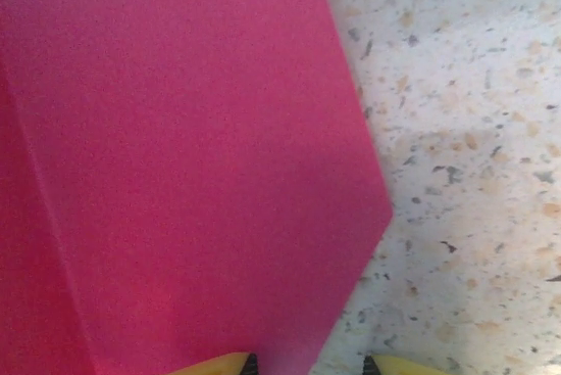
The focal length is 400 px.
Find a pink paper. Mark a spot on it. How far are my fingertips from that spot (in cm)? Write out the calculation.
Where the fingertips would meet: pixel (311, 372), depth ~ 9.3 cm
Pink paper: pixel (194, 150), depth ~ 9.6 cm
Forward = object depth - fingertip depth = 9.6 - 9.3 = 0.3 cm
Right of the fingertips ~ -2.8 cm
Down from the fingertips ~ -5.2 cm
Distance = sqrt(forward**2 + right**2 + down**2) = sqrt(0.3**2 + (-2.8)**2 + (-5.2)**2) = 5.9 cm
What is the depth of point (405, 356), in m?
0.091
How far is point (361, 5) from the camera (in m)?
0.084
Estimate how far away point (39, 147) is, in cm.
10.8
